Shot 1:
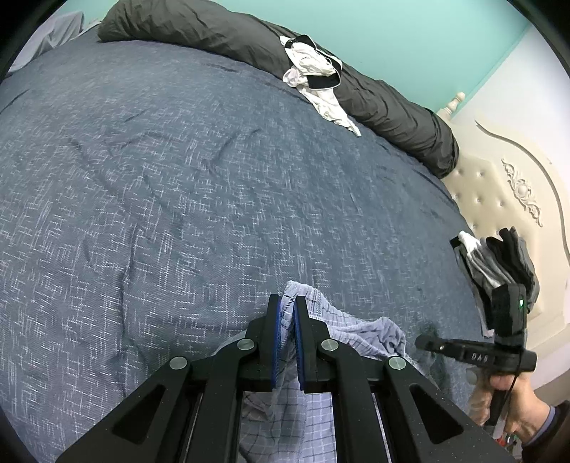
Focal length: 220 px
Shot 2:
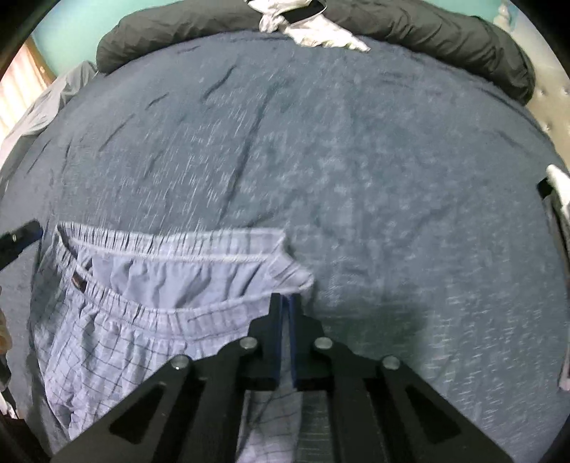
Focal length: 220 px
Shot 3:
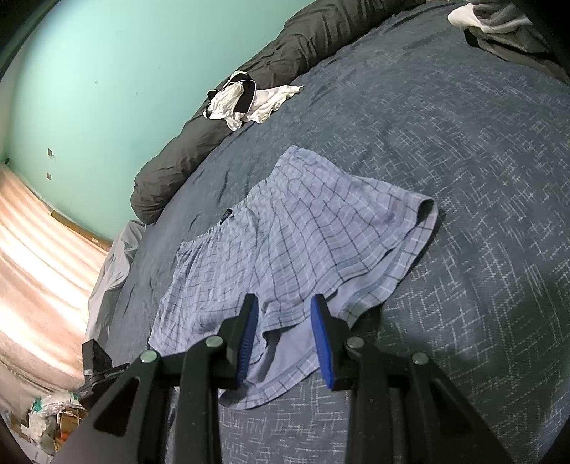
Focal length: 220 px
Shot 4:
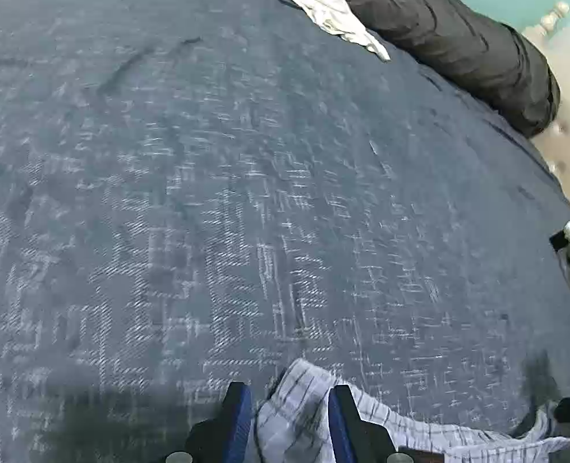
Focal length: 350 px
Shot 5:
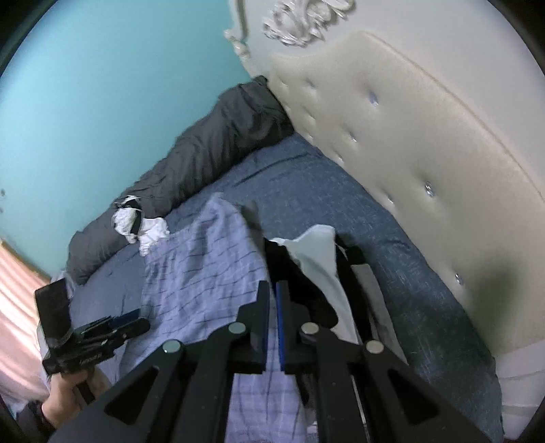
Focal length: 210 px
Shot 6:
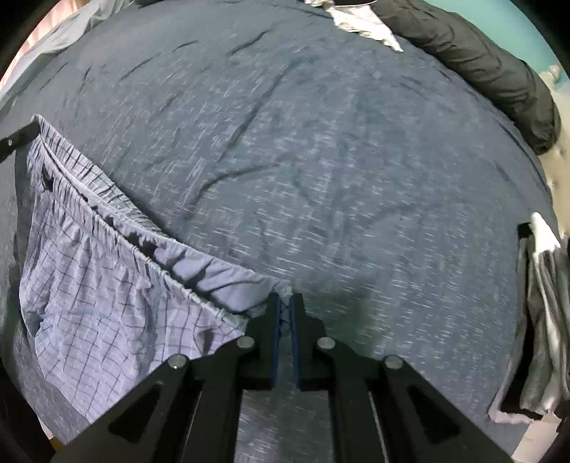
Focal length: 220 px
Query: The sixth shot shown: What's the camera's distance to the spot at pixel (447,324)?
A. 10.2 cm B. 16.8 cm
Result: B. 16.8 cm
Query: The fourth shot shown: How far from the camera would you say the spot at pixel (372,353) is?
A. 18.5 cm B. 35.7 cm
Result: A. 18.5 cm
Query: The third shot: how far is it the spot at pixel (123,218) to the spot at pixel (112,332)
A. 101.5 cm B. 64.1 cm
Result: A. 101.5 cm
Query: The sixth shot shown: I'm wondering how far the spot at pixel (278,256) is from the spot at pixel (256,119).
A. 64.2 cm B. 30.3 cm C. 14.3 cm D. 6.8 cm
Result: C. 14.3 cm
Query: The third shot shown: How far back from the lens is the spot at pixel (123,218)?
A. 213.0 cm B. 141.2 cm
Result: B. 141.2 cm
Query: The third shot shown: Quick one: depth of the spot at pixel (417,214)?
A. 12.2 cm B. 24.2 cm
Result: A. 12.2 cm
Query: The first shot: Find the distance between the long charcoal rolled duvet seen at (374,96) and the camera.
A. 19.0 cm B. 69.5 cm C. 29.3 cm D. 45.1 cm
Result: B. 69.5 cm
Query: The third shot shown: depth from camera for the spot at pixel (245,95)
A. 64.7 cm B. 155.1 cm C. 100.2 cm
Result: A. 64.7 cm
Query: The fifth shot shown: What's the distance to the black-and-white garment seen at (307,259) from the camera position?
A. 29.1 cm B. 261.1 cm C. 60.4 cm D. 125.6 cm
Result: A. 29.1 cm
